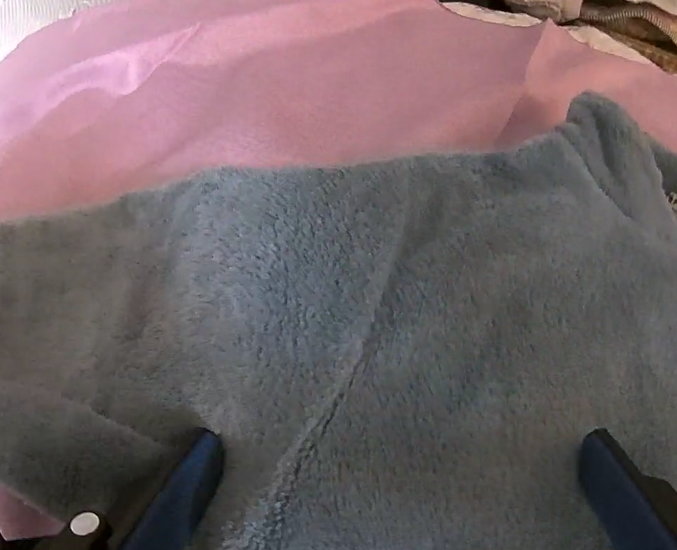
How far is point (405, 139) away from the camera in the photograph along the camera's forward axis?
19.0 centimetres

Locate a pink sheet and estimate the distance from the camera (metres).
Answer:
[264,65], 0.250 metres

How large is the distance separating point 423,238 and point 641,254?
8.7 centimetres

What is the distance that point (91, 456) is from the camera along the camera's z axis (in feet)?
0.279

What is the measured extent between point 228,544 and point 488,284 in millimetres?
99

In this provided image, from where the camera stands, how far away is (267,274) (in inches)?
4.73

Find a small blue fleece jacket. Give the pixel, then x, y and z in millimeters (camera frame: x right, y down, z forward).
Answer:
(440, 310), at (27, 10, 114)

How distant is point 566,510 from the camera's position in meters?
0.081

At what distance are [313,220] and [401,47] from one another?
19.3cm

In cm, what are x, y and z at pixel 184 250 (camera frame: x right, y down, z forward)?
(-4.8, -0.8, 12.7)

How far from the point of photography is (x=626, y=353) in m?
0.107

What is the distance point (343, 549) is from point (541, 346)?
74mm

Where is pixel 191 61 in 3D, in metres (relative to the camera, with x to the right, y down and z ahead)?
(-0.104, -0.146, 0.257)

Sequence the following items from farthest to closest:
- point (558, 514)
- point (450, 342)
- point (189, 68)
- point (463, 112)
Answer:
point (189, 68) → point (463, 112) → point (450, 342) → point (558, 514)

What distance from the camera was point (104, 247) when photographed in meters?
0.133

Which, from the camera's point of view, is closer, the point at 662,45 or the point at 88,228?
the point at 88,228

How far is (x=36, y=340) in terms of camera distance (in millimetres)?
115

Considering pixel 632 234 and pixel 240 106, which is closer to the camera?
pixel 632 234

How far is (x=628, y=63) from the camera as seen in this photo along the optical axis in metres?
0.245
